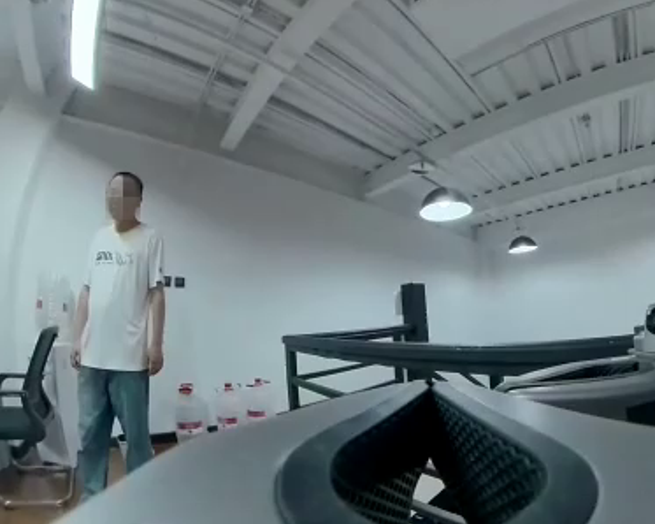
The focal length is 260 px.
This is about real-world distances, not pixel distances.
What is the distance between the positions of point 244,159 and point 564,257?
534.3cm

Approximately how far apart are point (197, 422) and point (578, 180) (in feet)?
16.134

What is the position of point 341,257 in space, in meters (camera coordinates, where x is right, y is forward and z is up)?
(0.158, 3.130, 0.051)

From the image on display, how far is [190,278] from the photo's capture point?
7.523 ft

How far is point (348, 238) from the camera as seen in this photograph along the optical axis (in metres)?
3.225

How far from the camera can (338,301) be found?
3.025 meters

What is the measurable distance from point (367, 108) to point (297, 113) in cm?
64.9

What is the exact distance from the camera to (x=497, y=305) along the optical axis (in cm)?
465.0

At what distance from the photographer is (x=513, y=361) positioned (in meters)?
0.447

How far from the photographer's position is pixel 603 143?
185.4 centimetres

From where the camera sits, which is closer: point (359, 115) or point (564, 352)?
point (564, 352)

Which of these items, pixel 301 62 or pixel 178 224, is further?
pixel 178 224

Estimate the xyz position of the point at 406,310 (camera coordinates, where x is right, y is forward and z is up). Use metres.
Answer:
(0.594, 1.968, -0.379)

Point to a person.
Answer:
(125, 326)

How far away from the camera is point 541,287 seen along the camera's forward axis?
12.947ft

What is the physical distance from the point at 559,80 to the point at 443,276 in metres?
3.392

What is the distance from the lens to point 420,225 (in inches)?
158.70
